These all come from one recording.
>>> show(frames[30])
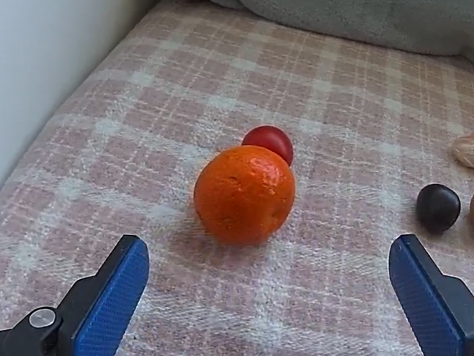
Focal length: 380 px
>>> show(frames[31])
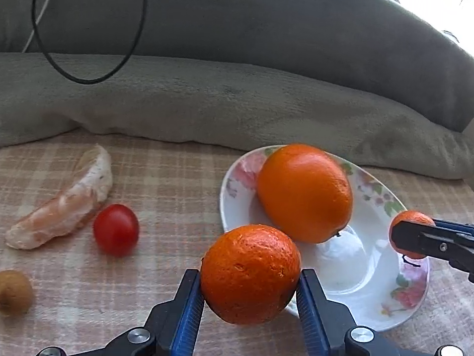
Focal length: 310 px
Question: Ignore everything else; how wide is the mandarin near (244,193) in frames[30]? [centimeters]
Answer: Roughly 3.9 centimeters

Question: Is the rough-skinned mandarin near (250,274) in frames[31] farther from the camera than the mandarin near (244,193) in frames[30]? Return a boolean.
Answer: False

